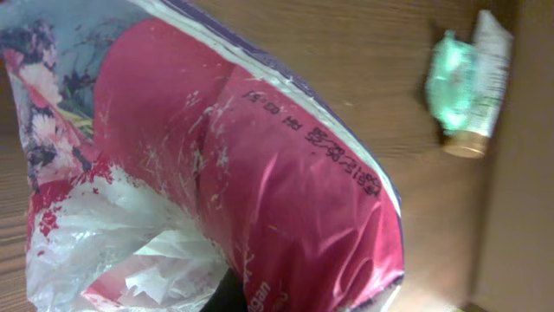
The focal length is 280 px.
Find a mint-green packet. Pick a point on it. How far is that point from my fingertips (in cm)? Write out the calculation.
Where the fingertips would meet: at (273, 258), depth ≈ 9.5 cm
Mint-green packet: at (451, 79), depth ≈ 36.4 cm
Ahead = object depth - fingertip depth = 36.4 - 9.5 = 26.9 cm
Right of the fingertips ≈ 23.1 cm
Down from the fingertips ≈ -13.4 cm
Total distance = √(ahead² + right² + down²) = √(26.9² + 23.1² + (-13.4)²) = 37.9 cm
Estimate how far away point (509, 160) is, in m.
0.507
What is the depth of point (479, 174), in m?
0.498
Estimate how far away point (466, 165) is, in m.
0.468
